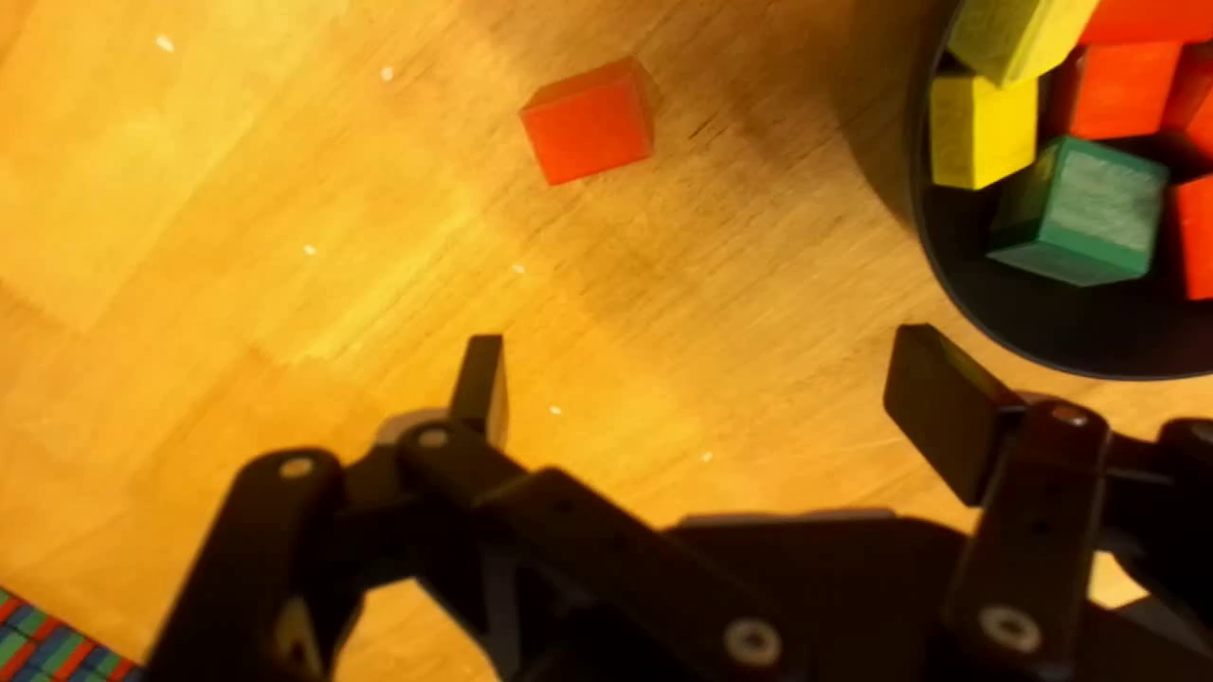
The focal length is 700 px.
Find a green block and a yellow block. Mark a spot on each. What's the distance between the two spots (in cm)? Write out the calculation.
Green block: at (1104, 209), depth ≈ 21.7 cm
Yellow block: at (984, 136), depth ≈ 21.0 cm
Gap in the image plane ≈ 4.6 cm
Depth gap = 21.7 - 21.0 = 0.7 cm
Distance = sqrt(gap in the image plane^2 + depth gap^2) = sqrt(4.6^2 + 0.7^2) = 4.7 cm
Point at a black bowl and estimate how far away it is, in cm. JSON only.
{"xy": [1051, 347], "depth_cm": 22.2}
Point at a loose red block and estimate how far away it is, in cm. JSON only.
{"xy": [588, 128], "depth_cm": 22.3}
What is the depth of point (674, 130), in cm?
25.3
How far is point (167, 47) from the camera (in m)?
0.260
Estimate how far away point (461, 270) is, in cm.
28.8
